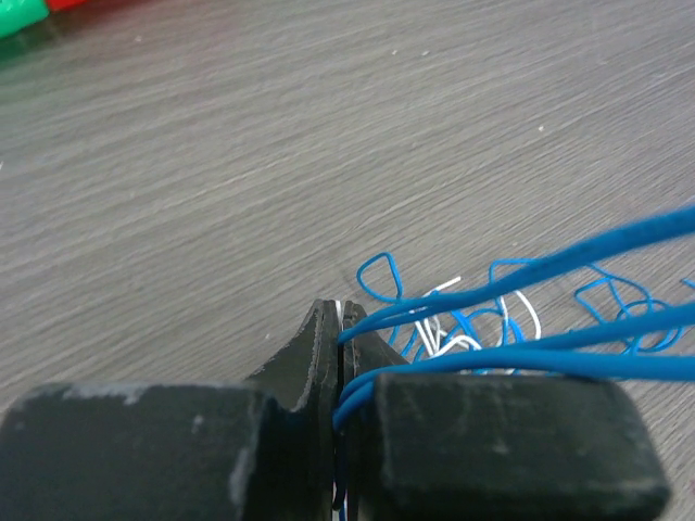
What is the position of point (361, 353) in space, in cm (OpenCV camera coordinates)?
(0.3, 2.1, 9.7)

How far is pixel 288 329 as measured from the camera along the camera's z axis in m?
0.197

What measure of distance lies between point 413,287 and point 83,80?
203mm

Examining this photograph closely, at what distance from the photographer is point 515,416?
33mm

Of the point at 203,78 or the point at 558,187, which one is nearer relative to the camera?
the point at 203,78

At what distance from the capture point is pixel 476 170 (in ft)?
0.829

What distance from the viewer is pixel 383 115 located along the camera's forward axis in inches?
9.98

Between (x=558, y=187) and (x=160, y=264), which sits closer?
(x=160, y=264)

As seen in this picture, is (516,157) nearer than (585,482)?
No

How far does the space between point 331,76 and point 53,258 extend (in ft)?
0.583

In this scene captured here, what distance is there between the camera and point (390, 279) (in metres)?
0.216

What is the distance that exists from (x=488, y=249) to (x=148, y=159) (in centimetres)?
18.4

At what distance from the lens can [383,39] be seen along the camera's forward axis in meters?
0.276

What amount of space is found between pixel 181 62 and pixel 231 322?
0.502 feet

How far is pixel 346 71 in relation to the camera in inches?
10.25

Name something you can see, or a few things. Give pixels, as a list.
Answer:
- whitish cable (451, 342)
- blue cable (522, 271)

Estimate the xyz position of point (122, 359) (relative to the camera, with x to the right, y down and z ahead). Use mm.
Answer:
(-95, 41, 178)

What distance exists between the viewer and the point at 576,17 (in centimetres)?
32.8
